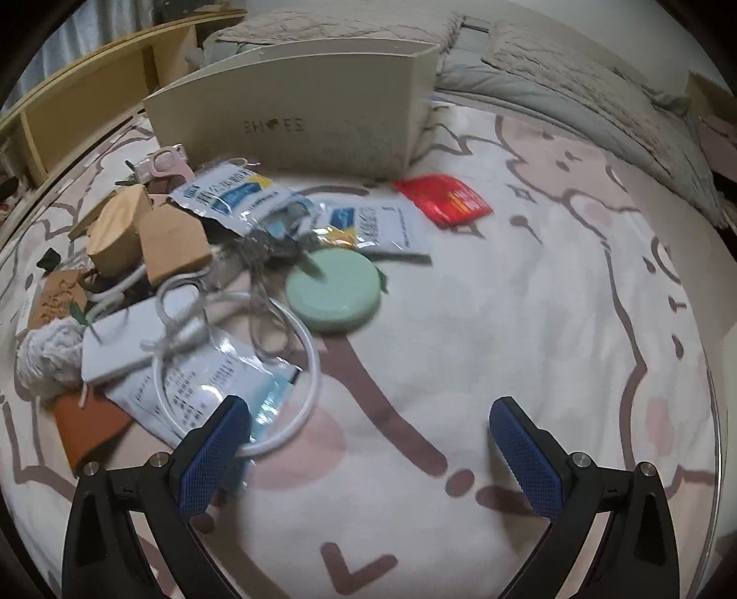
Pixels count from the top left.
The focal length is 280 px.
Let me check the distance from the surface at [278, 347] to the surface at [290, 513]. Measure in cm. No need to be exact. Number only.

8

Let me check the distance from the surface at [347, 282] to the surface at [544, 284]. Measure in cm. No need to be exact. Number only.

13

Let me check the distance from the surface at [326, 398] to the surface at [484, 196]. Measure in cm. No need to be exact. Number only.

21

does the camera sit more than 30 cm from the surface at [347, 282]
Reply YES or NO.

NO

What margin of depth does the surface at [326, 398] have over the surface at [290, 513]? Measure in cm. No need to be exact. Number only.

3

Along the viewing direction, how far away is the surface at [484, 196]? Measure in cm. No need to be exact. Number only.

22

